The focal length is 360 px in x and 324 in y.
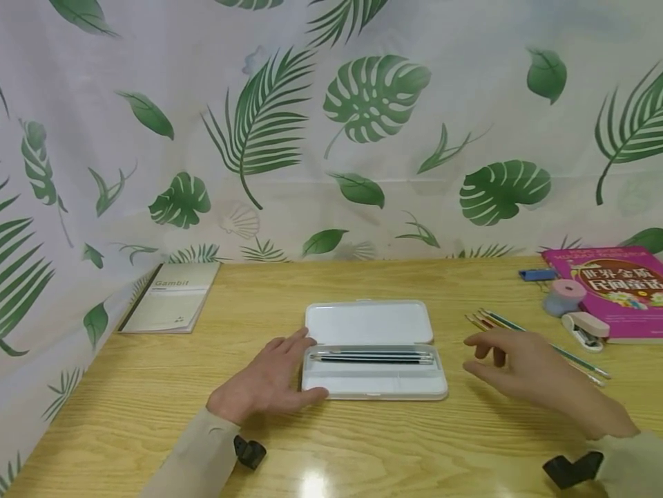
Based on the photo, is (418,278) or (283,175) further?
(418,278)

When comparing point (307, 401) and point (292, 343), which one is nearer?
point (307, 401)

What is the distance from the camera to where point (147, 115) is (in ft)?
1.634

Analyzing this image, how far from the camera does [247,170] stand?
1.978 ft

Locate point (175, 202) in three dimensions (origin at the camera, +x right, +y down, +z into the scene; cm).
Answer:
(-30.3, -10.0, 66.7)

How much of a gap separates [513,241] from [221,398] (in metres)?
0.614

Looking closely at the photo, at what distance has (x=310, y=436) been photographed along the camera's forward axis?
1.552ft

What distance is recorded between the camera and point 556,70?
1.633 feet

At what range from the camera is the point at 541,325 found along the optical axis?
606 millimetres

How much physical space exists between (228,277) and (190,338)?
0.175m

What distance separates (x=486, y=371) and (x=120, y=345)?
586mm

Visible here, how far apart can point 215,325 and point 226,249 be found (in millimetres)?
196

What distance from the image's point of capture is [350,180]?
2.012 ft

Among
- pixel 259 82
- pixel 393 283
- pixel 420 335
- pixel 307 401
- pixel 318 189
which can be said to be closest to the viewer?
pixel 307 401

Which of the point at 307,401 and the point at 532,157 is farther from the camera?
the point at 532,157

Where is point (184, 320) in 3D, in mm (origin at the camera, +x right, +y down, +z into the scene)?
(-270, 146, 633)

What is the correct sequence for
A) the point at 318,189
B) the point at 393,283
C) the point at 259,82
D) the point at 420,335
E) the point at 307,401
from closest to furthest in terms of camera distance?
the point at 307,401, the point at 259,82, the point at 420,335, the point at 318,189, the point at 393,283

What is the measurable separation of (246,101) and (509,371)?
1.758ft

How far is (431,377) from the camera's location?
52.0 cm

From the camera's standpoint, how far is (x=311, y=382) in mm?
522

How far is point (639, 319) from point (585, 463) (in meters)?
0.336

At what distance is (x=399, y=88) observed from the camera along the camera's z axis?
0.513 m

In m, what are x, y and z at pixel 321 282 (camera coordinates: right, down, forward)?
(-0.021, 0.073, 0.717)
